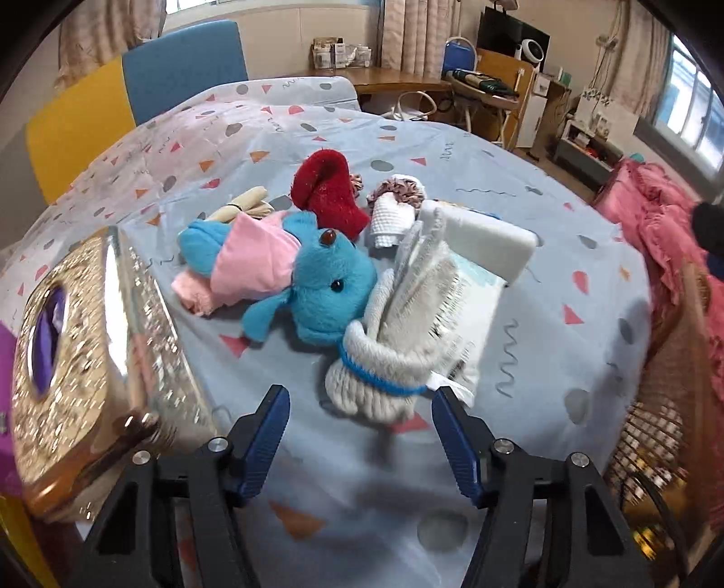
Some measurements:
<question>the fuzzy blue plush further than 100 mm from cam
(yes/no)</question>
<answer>yes</answer>
